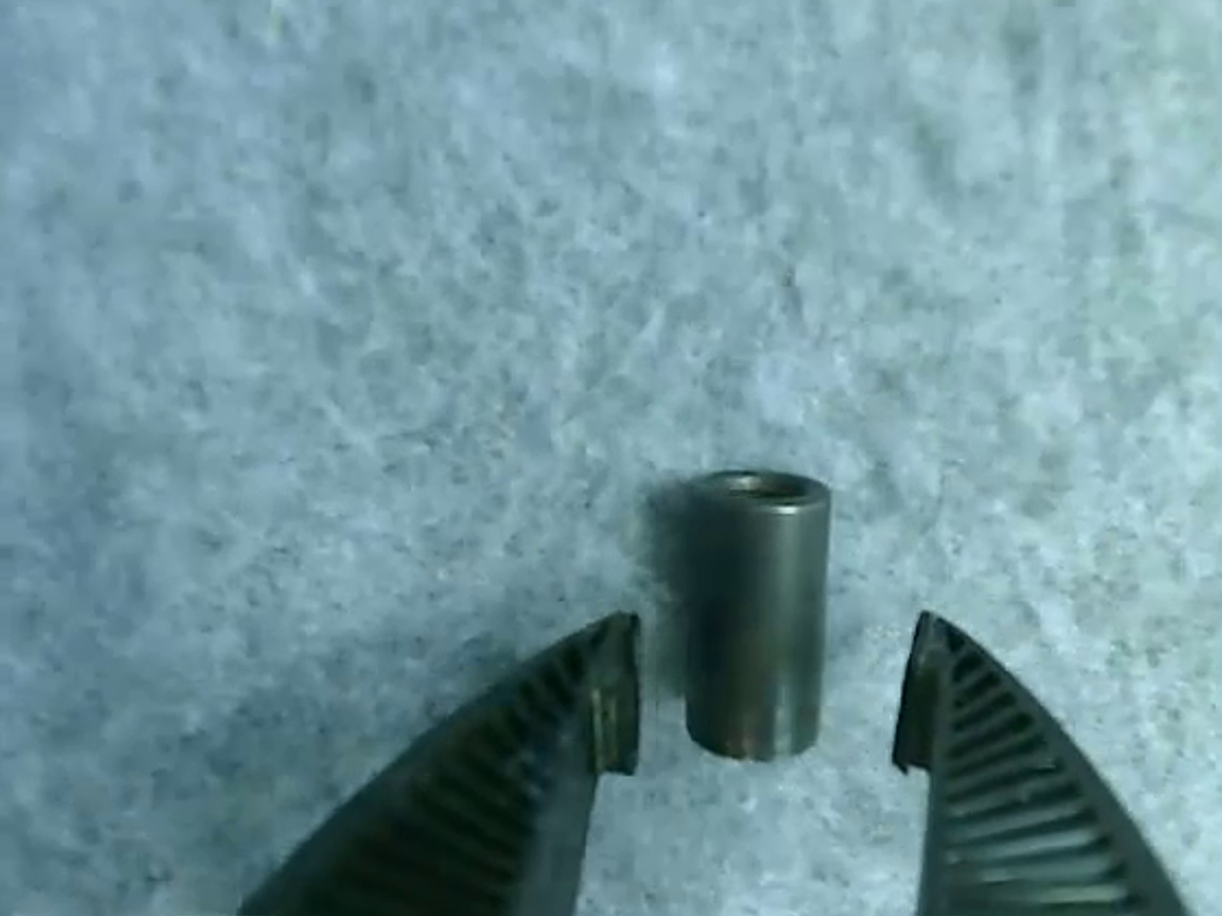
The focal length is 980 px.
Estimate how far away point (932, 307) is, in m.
0.128
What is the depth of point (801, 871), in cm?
14.4
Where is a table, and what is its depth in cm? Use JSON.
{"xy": [320, 197], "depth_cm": 12.0}
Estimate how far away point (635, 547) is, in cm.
13.2
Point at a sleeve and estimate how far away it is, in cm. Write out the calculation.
Location: (757, 617)
Edge pixels: (747, 760), (756, 471)
Span in pixels = sqrt((756 - 747)^2 + (760 - 471)^2) = 289 px
Real span ≈ 3.7 cm
Depth = focal length * real span / span in pixels = 980 * 3.7 / 289 = 12.5 cm
